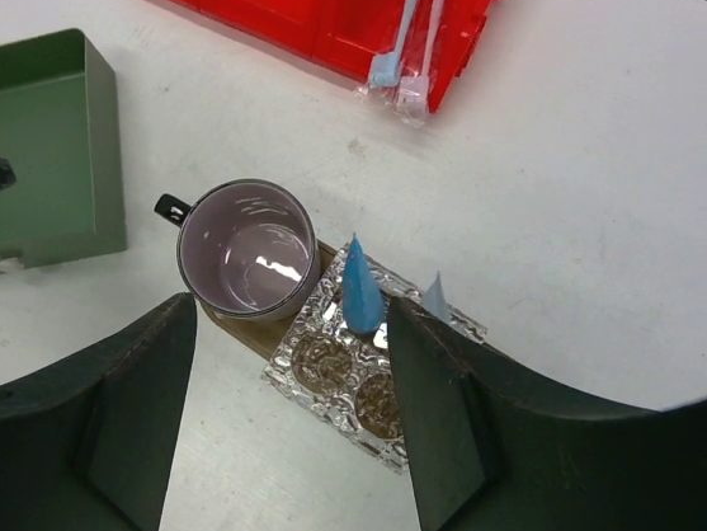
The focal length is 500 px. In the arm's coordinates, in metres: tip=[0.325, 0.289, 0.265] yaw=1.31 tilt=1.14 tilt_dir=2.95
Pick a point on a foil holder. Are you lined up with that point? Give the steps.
Foil holder: at (329, 369)
Where the gripper would land, going straight down: (329, 343)
Error right in the image ≈ 0.000 m
Error up in the image ≈ -0.016 m
Image right, in the arm's axes = (cos(yaw), sin(yaw)) = (cos(1.31), sin(1.31)) = (0.258, 0.966)
Image up, in the arm's axes = (-sin(yaw), cos(yaw)) = (-0.966, 0.258)
Move = error right × image right + error up × image up = 0.000 × (0.258, 0.966) + (-0.016) × (-0.966, 0.258) = (0.015, -0.004) m
New position = tip + move = (0.325, 0.289) + (0.015, -0.004) = (0.340, 0.285) m
Distance to move = √(0.015² + (-0.004)²) = 0.016 m
Lined up (within 0.02 m)? 0.016 < 0.02, so yes
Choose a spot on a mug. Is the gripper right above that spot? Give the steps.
Mug: at (249, 263)
Where the gripper would land, going straight down: (329, 343)
Error right in the image ≈ -0.068 m
Error up in the image ≈ 0.068 m
Image right, in the arm's axes = (cos(yaw), sin(yaw)) = (cos(1.31), sin(1.31)) = (0.258, 0.966)
Image up, in the arm's axes = (-sin(yaw), cos(yaw)) = (-0.966, 0.258)
Move = error right × image right + error up × image up = -0.068 × (0.258, 0.966) + 0.068 × (-0.966, 0.258) = (-0.083, -0.048) m
New position = tip + move = (0.325, 0.289) + (-0.083, -0.048) = (0.242, 0.241) m
Distance to move = √((-0.083)² + (-0.048)²) = 0.096 m
Lined up (within 0.02 m)? 0.096 ≥ 0.02, so no
